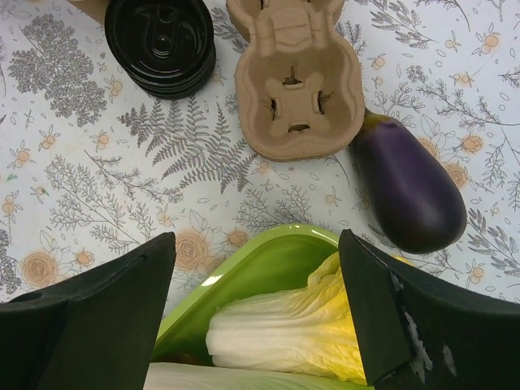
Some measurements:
How far left or right of the fingertips is the lid at (159, 40)?
A: left 90 millimeters B: right 90 millimeters
Answer: A
Distance from the end of the fingers to the eggplant at (418, 207), please.
A: 113 millimeters B: 72 millimeters C: 178 millimeters
Answer: C
In this picture, how far from the camera is the lid at (159, 40)?
A: 572 millimeters B: 285 millimeters C: 1147 millimeters D: 2301 millimeters
Answer: B
